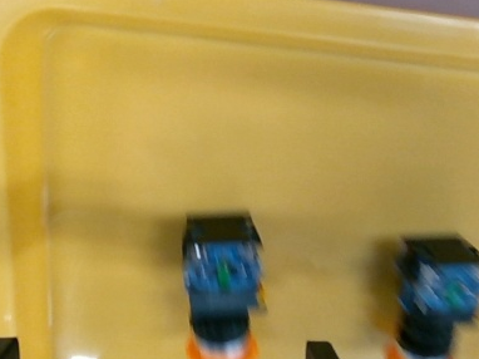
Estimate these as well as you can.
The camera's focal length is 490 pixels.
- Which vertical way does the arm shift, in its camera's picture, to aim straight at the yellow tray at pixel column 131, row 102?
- up
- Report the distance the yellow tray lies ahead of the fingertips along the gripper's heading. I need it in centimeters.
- 6.3 cm
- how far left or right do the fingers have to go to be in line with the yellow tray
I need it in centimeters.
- left by 1.9 cm
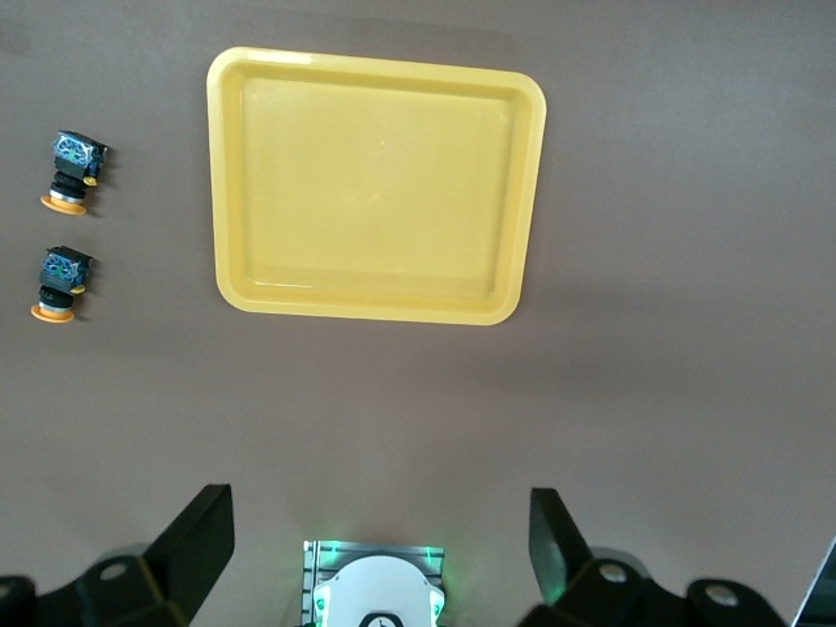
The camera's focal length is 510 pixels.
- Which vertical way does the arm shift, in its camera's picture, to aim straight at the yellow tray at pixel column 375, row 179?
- up
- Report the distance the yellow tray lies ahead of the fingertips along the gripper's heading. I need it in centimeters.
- 40.2 cm
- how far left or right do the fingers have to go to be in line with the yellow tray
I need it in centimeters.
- left by 3.5 cm
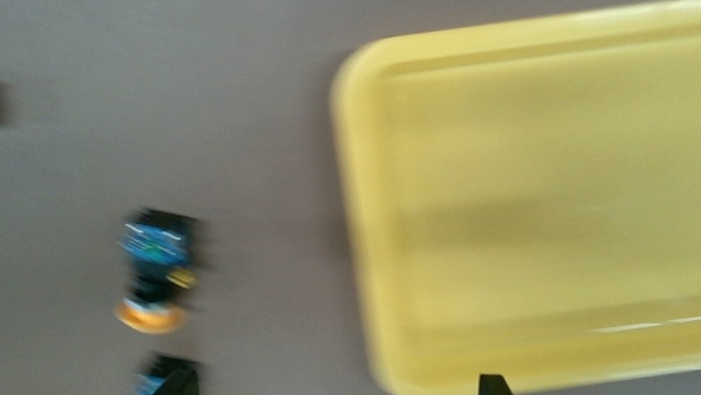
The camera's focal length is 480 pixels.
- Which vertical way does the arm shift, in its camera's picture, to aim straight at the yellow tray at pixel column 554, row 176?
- up
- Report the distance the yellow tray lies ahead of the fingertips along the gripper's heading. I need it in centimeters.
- 16.8 cm
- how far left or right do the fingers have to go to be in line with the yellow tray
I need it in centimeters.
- right by 13.4 cm
